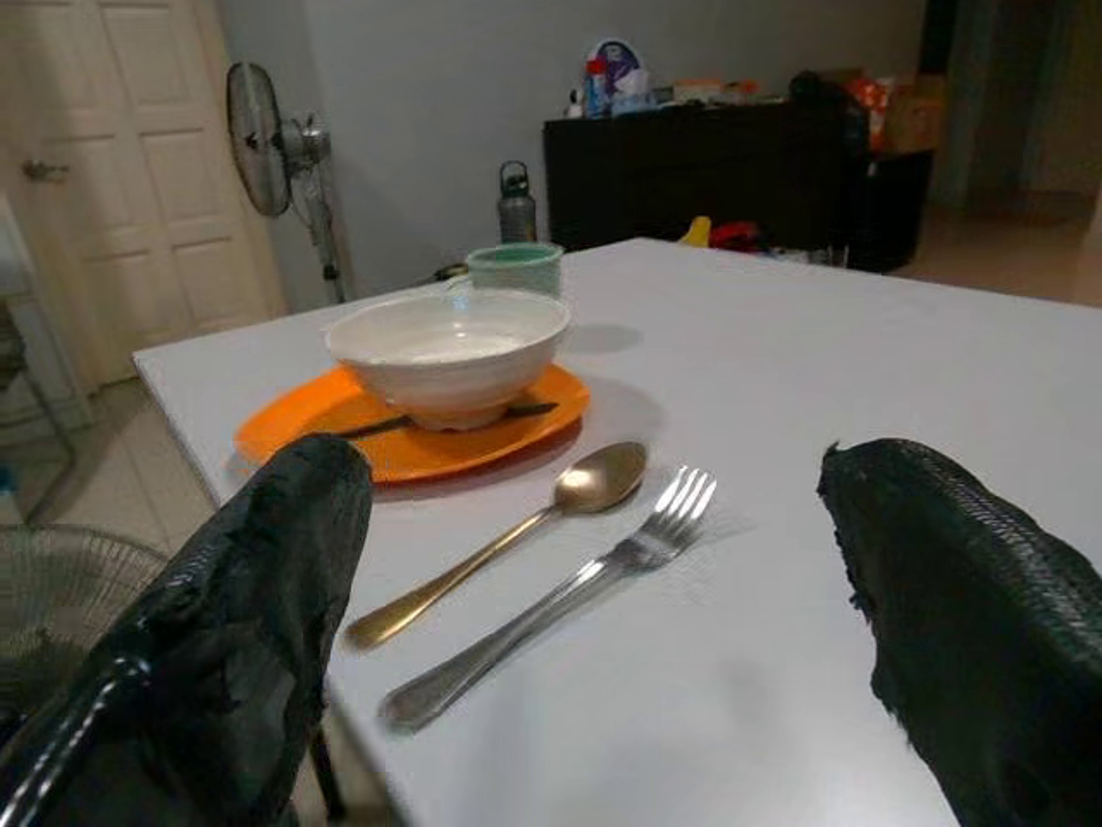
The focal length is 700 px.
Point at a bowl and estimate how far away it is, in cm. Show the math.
Location: (465, 360)
Endpoints: (336, 360), (551, 360)
Apparent size = 551 - 336 = 215 px
Physical size: about 13.1 cm
Depth = focal length * physical size / apparent size = 700 * 13.1 / 215 = 42.7 cm
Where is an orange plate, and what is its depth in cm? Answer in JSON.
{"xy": [331, 404], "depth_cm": 50.9}
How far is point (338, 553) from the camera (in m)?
0.09
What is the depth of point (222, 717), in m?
0.06
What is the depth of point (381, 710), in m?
0.26
